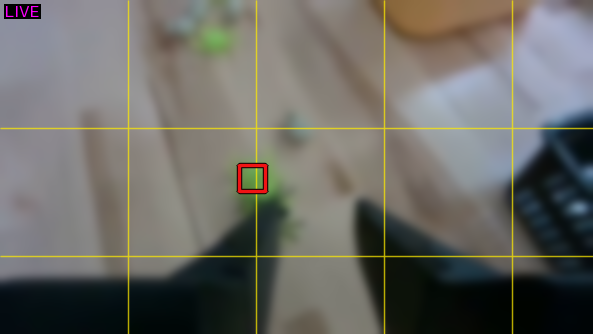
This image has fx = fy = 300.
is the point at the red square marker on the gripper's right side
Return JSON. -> {"value": false}
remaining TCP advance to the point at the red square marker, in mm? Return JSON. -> {"value_mm": 55}
